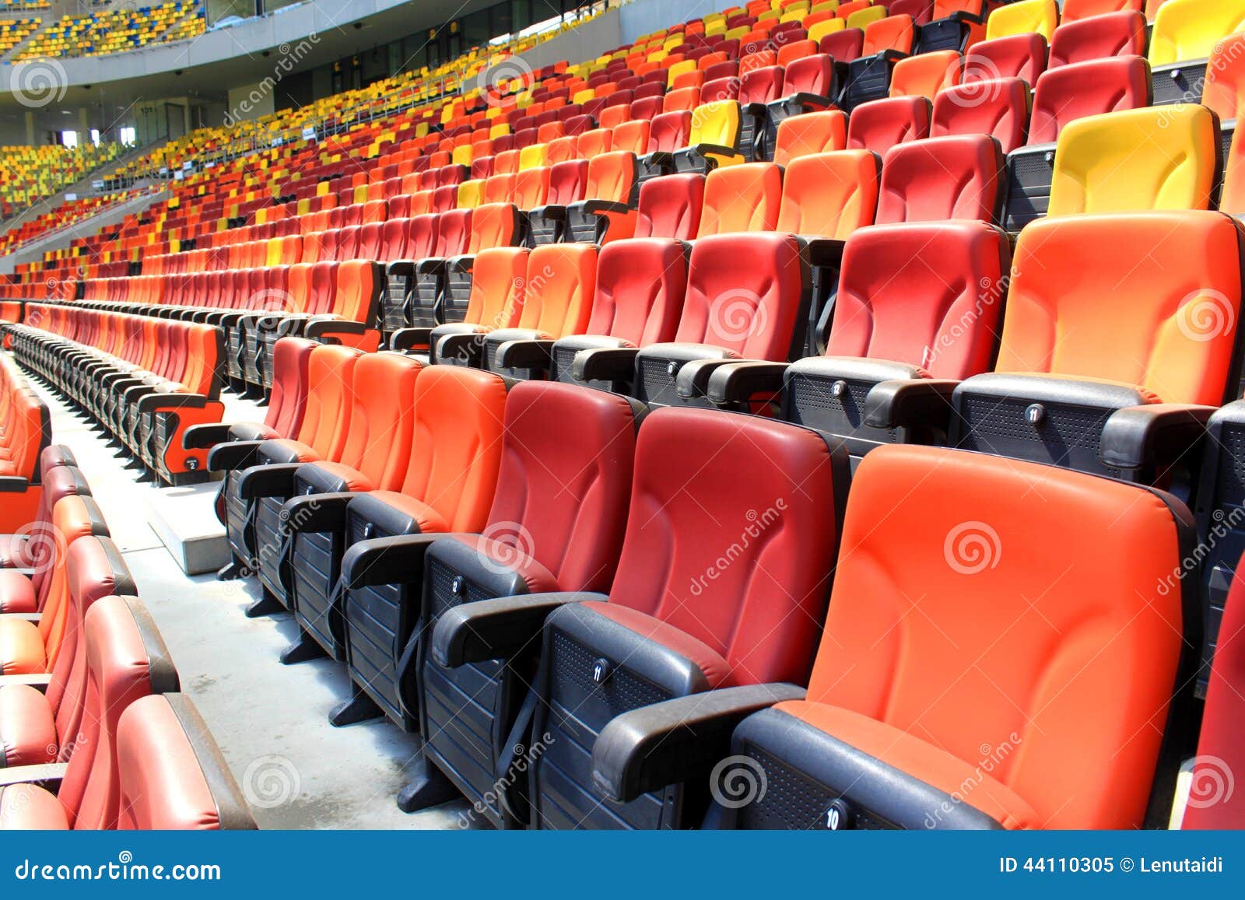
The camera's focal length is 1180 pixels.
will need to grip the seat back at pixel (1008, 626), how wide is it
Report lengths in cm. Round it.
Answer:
46
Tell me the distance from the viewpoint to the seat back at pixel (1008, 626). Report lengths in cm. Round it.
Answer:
147
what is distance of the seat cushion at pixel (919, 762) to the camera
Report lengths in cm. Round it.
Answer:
141
